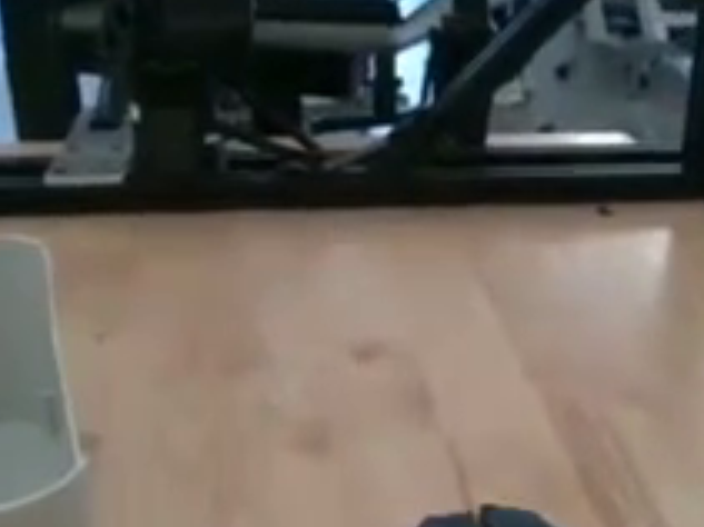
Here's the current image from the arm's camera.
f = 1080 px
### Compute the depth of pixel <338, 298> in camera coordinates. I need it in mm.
Pixel <338, 298> sits about 595 millimeters away.

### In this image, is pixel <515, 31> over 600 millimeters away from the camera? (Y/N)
Y

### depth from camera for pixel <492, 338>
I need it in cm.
The camera is 54.3 centimeters from pixel <492, 338>.

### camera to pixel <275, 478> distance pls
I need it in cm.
Somewhere near 42.1 centimeters.

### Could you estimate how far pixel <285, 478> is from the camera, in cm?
About 42.1 centimeters from the camera.

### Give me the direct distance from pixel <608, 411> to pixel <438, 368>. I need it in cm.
Just about 8.5 centimeters.

